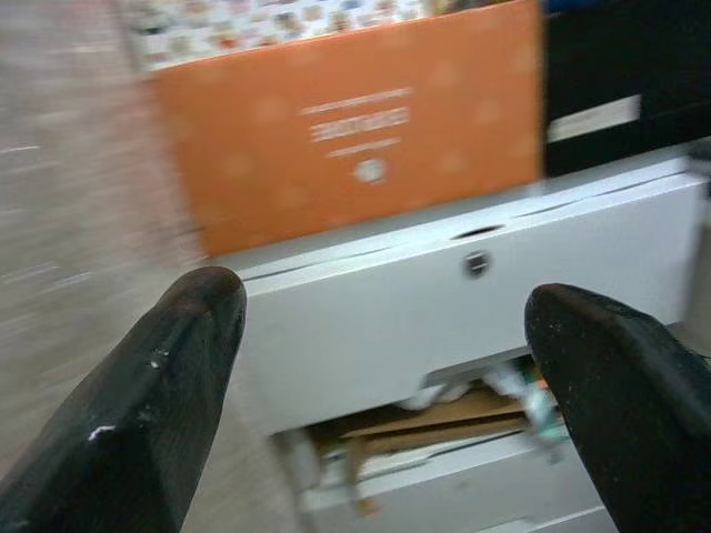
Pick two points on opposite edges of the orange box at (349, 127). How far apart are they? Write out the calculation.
Actual span ≈ 26.8 cm
Edges: (178, 164), (540, 86)
Span in the image = √((540 - 178)² + (164 - 86)²) = 370 px
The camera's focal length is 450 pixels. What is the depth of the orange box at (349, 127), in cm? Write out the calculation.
Distance from the camera = focal length · actual span / span in the image = 450 · 26.8 / 370 = 32.6 cm
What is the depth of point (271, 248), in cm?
36.8
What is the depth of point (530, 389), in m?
0.480
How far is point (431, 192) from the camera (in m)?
0.361
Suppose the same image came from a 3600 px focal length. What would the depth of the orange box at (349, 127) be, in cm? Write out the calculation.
Distance from the camera = focal length · actual span / span in the image = 3600 · 26.8 / 370 = 260.8 cm
